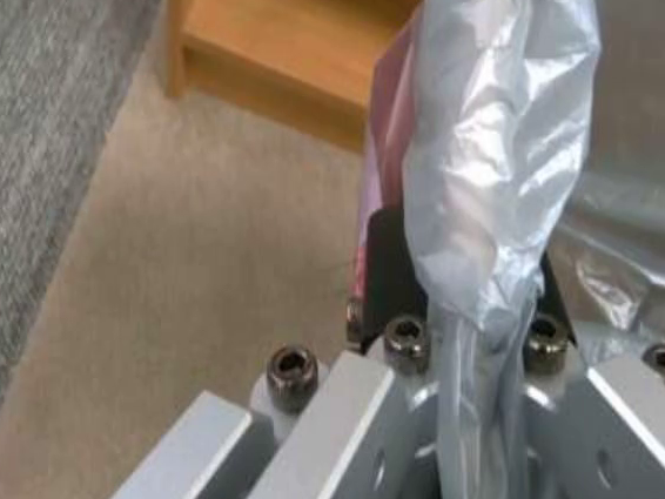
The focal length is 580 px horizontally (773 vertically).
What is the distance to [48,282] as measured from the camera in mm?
442

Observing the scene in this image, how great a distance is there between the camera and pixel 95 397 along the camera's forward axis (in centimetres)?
42.4

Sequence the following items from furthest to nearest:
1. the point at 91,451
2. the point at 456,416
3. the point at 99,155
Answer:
the point at 99,155 → the point at 91,451 → the point at 456,416

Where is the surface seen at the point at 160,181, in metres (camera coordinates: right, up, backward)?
(-0.140, 0.043, -0.486)

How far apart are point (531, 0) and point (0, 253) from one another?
43.7 cm

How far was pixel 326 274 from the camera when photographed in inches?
19.42

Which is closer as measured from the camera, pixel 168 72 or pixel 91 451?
pixel 91 451

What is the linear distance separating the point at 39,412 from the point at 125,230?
0.11 m

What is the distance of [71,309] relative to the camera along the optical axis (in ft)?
1.44

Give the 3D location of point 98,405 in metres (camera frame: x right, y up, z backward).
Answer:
(-0.160, -0.080, -0.422)

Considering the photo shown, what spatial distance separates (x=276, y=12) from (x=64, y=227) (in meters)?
0.21

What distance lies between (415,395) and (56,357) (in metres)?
0.39

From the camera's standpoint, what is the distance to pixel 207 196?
1.612 feet

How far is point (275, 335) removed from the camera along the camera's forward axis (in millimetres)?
466

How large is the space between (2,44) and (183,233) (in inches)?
7.79

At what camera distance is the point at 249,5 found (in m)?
0.49

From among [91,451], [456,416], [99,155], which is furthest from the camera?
[99,155]

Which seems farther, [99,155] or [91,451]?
[99,155]

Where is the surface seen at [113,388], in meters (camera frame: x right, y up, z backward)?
(-0.153, -0.072, -0.428)

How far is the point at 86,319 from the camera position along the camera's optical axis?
1.440 ft

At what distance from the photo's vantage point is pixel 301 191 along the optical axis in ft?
1.68

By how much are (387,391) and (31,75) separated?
49.5cm

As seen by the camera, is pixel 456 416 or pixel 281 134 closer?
pixel 456 416
